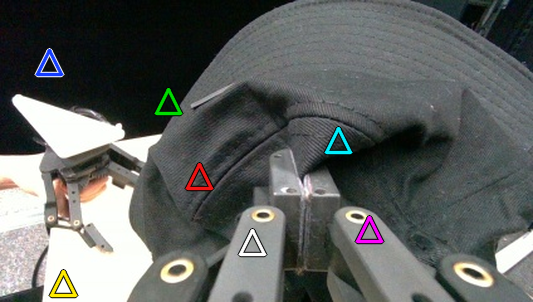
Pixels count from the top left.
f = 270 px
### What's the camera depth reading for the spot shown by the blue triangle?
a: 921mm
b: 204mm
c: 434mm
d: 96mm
a

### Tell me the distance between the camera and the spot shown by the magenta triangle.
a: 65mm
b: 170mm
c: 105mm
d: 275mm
a

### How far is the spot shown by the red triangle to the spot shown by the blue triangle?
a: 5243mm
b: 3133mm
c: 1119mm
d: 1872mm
c

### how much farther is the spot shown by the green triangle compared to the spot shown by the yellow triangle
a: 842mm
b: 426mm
a

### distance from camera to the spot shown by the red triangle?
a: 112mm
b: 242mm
a

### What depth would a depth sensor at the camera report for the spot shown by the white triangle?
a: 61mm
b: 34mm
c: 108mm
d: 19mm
a

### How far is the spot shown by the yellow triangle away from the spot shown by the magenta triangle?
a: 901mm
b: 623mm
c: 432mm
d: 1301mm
c

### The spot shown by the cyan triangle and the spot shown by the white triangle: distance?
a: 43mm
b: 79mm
a

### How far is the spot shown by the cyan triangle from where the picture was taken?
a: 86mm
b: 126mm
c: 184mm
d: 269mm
a

